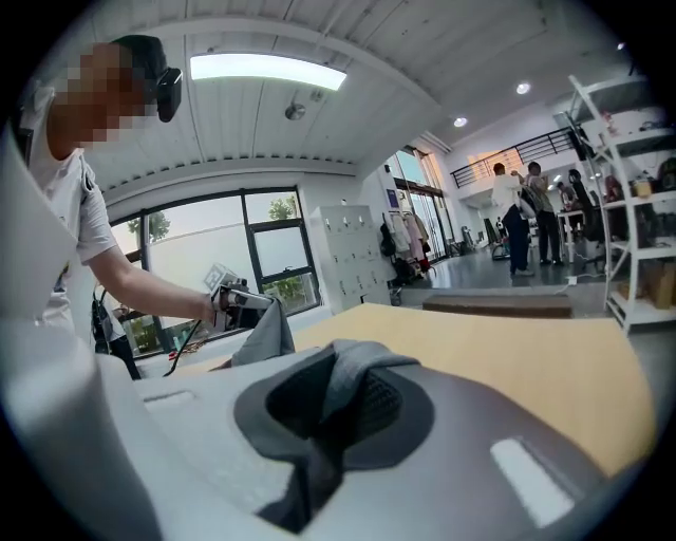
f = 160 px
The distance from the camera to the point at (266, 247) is 93.9 in.
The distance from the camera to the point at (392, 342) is 17.1 in.
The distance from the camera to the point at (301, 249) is 105.0 in.
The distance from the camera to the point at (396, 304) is 110.7 in.
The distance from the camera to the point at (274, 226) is 95.3 in.
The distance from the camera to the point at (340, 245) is 86.0 in.
